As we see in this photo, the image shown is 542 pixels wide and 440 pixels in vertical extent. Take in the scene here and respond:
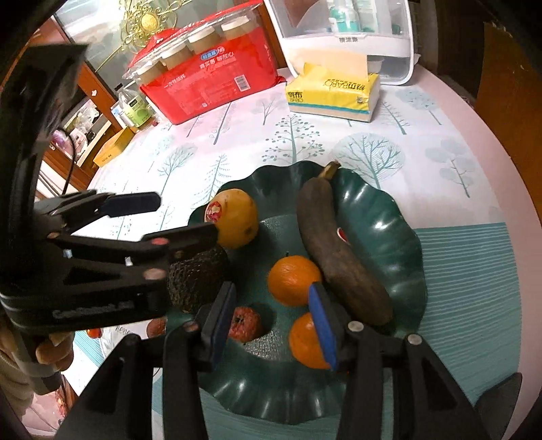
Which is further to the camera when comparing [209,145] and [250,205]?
[209,145]

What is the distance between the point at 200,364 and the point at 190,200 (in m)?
0.25

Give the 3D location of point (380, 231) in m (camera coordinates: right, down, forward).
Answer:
(0.092, -0.001, 0.158)

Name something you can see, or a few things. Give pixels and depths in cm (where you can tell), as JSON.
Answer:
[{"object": "round bench", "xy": [440, 102]}, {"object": "dark rough-skinned avocado", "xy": [196, 281], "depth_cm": 15.0}, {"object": "dark green scalloped bowl", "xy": [399, 217], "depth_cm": 15.1}, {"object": "yellow tissue pack", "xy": [333, 93], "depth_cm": 23.1}, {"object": "blackened banana", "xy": [338, 250], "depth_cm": 14.4}, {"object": "red sticker", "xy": [213, 212], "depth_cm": 17.3}]

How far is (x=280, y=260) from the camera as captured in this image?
0.15m

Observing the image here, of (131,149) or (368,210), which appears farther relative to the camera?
(131,149)

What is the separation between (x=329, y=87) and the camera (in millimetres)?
229

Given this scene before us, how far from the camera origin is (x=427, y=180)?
18.1 centimetres

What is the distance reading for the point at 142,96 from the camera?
456mm

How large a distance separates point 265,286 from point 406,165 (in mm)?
210

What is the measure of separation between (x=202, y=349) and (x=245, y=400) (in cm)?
10.5

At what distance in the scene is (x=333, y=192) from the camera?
0.19m

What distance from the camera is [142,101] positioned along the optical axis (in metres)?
0.47

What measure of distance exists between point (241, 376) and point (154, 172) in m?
0.39

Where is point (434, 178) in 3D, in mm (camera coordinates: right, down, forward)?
(189, -63, 179)

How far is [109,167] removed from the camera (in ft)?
1.68

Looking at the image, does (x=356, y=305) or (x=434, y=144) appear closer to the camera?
(x=356, y=305)

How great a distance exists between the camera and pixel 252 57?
0.986ft
